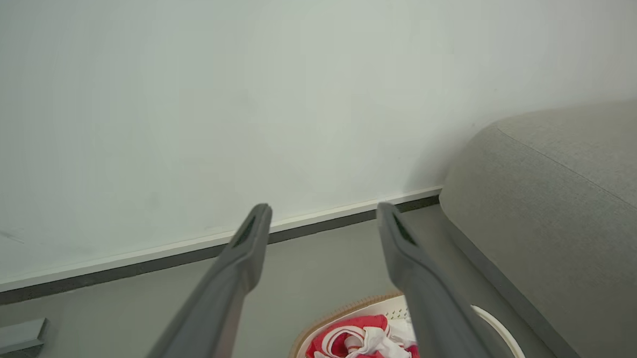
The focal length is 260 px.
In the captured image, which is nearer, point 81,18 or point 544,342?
point 81,18

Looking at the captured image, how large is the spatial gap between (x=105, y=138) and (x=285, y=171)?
0.324 meters

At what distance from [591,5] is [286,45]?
733 mm

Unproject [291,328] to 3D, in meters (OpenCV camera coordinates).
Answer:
(-0.054, 0.297, 0.503)

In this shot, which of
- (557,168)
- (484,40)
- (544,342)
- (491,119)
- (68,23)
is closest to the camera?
(68,23)

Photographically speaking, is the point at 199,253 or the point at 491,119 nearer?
the point at 199,253

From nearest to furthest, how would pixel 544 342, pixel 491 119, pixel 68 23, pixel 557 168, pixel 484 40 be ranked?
pixel 68 23
pixel 557 168
pixel 544 342
pixel 484 40
pixel 491 119

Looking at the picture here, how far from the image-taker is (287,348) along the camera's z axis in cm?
47.0

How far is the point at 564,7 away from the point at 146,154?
3.036 feet

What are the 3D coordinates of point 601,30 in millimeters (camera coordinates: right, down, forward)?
(725, -381, 640)

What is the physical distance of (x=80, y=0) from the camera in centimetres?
32.7

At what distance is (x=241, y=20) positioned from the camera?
40.0 centimetres

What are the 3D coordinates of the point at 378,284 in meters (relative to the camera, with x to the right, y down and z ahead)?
(0.137, 0.241, 0.586)

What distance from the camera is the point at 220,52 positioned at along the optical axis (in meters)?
0.415

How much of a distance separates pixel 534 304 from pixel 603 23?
0.725 meters

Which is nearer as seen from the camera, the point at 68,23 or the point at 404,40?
the point at 68,23

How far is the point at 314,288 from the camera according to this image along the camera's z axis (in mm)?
577

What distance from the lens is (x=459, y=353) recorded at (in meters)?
0.053

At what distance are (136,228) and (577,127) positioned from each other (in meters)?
0.864

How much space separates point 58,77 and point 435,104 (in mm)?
685

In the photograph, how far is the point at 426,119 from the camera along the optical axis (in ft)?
2.040

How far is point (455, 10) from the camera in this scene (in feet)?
1.635

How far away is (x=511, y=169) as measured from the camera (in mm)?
459
